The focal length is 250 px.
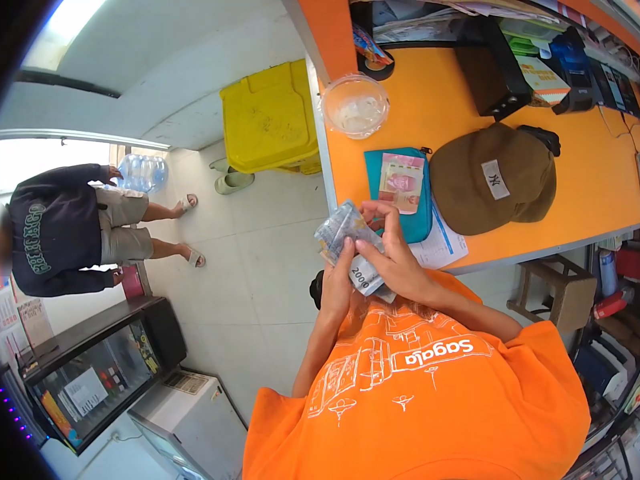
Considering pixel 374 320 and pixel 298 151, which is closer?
pixel 374 320

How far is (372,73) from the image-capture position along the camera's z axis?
35.7 centimetres

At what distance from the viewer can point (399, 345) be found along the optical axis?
24.7cm

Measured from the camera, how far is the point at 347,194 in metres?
0.401

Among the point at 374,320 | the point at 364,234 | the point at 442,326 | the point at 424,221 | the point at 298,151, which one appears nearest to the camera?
the point at 442,326

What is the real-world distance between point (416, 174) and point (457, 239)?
136mm

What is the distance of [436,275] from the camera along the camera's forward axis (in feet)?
1.178

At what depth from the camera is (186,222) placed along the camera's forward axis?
1.554m

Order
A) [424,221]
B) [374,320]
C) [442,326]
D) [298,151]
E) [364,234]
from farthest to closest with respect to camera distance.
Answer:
1. [298,151]
2. [424,221]
3. [364,234]
4. [374,320]
5. [442,326]

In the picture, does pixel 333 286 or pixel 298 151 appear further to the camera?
pixel 298 151

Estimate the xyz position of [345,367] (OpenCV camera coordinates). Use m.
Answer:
(0.024, 0.136, 0.237)

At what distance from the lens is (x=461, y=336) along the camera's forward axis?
0.707 feet

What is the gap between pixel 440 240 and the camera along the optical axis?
0.378m

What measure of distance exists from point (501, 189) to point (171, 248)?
66.69 inches

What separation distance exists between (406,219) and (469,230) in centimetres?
11.8

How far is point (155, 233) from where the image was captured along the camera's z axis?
61.77 inches

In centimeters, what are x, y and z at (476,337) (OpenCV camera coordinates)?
(16.5, 10.7, 21.0)

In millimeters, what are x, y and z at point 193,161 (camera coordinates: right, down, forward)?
(-894, -532, 1478)

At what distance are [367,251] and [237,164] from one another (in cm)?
67.4

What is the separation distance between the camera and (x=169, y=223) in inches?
61.93

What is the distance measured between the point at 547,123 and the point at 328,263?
478 millimetres

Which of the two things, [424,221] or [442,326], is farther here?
[424,221]

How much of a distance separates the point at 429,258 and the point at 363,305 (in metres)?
0.146
